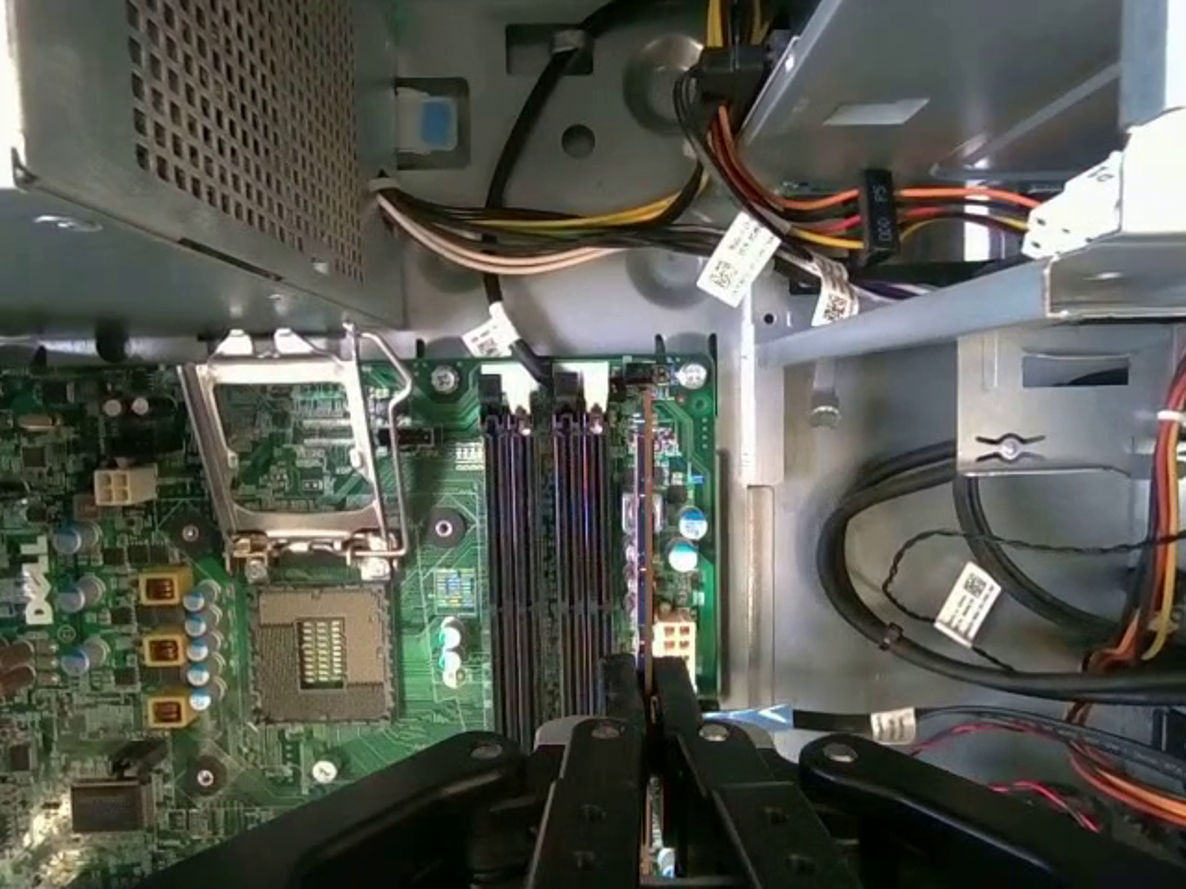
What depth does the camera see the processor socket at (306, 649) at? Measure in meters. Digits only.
0.218

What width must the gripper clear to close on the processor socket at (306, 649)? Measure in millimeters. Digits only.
40

